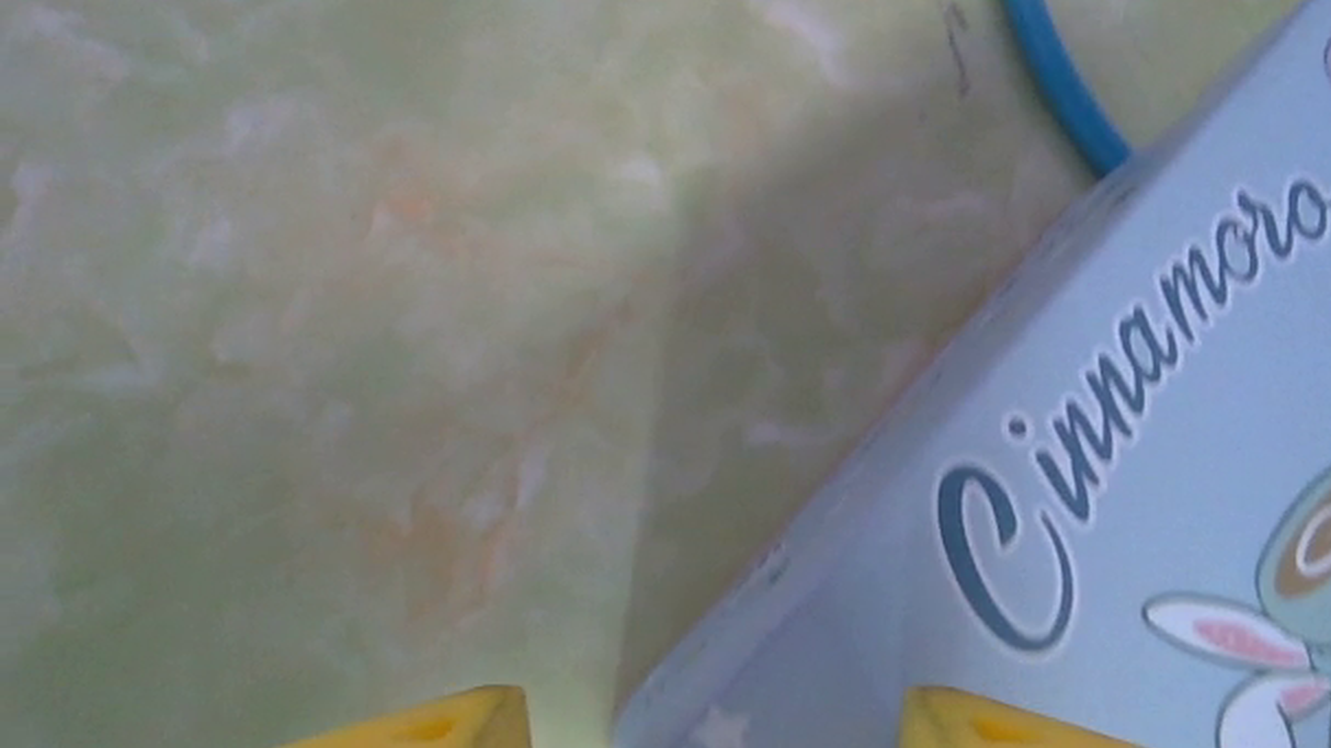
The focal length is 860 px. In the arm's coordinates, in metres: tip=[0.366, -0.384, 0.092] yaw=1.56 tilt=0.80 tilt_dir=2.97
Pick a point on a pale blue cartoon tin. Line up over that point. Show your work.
Pale blue cartoon tin: at (1123, 520)
Spot straight below the gripper: (705, 673)
Offset right in the picture ≈ 0.058 m
Offset up in the picture ≈ 0.021 m
Picture right, in the arm's axes = (cos(yaw), sin(yaw)) = (cos(1.56), sin(1.56)) = (0.011, 1.000)
Picture up, in the arm's axes = (-sin(yaw), cos(yaw)) = (-1.000, 0.011)
Move = offset right × picture right + offset up × picture up = 0.058 × (0.011, 1.000) + 0.021 × (-1.000, 0.011) = (-0.020, 0.058) m
Target = tip + move = (0.366, -0.384) + (-0.020, 0.058) = (0.346, -0.326) m
Length of the move = √((-0.020)² + 0.058²) = 0.061 m
Lined up to begin with (within 0.02 m)? 0.061 ≥ 0.02, so no
